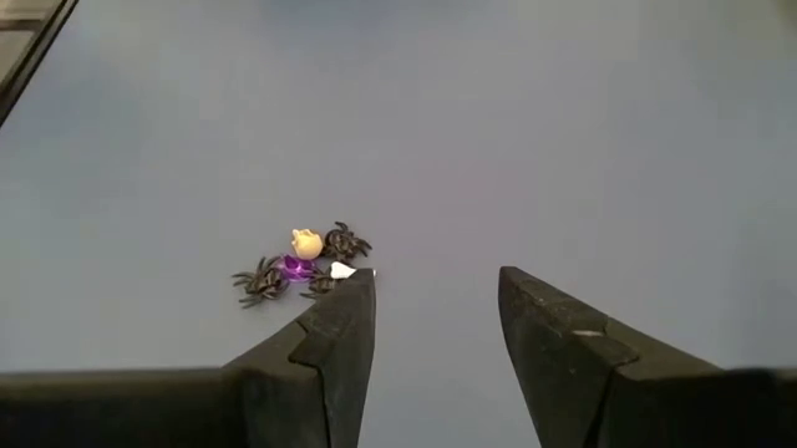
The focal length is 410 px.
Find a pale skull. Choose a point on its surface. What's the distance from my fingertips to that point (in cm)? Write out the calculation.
Where the fingertips would meet: pixel (437, 292), depth ≈ 10.9 cm
Pale skull: pixel (305, 243), depth ≈ 23.2 cm
Ahead = object depth - fingertip depth = 23.2 - 10.9 = 12.3 cm
Right of the fingertips ≈ -6.4 cm
Down from the fingertips ≈ -0.7 cm
Total distance = √(ahead² + right² + down²) = √(12.3² + (-6.4)² + (-0.7)²) = 13.9 cm
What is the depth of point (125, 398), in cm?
3.4
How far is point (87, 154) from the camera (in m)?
0.29
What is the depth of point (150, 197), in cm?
27.0
